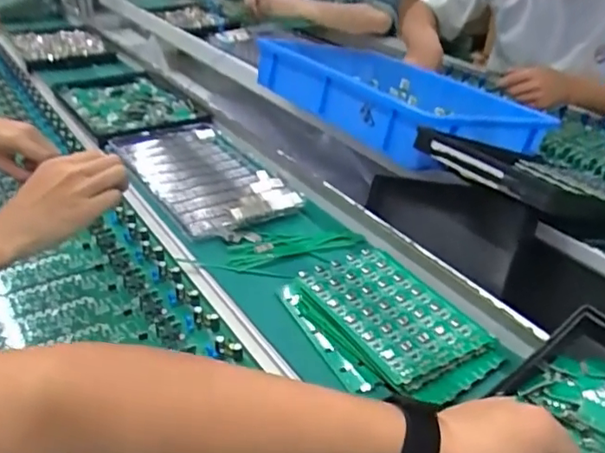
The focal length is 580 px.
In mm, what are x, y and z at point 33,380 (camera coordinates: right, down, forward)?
(-128, 73, 276)

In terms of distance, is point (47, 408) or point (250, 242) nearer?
point (47, 408)

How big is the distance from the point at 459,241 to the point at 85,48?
1136 mm

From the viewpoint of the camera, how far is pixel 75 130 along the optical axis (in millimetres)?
1014

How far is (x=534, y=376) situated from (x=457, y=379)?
0.224 feet

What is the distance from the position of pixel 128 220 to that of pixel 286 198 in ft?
0.661

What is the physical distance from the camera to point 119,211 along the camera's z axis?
0.739m

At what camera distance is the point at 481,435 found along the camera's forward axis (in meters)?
0.330

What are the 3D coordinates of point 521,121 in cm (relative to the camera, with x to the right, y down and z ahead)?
(29.1, -14.0, 77.1)

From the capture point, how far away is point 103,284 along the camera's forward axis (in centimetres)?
63.3

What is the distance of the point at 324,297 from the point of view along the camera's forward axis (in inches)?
22.49

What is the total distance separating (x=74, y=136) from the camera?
39.08 inches

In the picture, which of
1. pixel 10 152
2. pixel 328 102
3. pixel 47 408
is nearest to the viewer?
pixel 47 408

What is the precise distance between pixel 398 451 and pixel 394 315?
23.7cm

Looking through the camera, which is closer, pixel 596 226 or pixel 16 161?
pixel 596 226

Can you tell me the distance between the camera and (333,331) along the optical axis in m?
0.546

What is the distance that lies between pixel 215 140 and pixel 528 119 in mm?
471

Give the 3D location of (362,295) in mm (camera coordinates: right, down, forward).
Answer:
(59, 68, 574)

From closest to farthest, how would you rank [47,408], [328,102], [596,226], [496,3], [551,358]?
[47,408], [551,358], [596,226], [328,102], [496,3]

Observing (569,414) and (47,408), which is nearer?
(47,408)

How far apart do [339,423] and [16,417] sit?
160 mm

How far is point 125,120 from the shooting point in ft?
3.235

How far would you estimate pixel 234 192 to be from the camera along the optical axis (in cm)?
79.3
